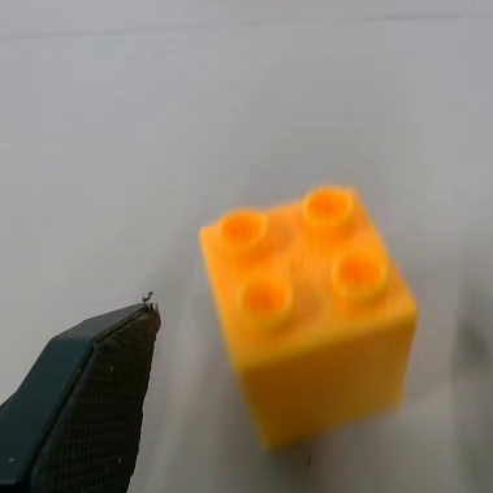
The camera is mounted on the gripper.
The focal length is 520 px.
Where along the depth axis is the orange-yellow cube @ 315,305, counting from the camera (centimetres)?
9.1 centimetres
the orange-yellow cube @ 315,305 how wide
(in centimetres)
3.3 centimetres
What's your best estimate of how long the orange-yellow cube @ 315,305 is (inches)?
1.9 inches
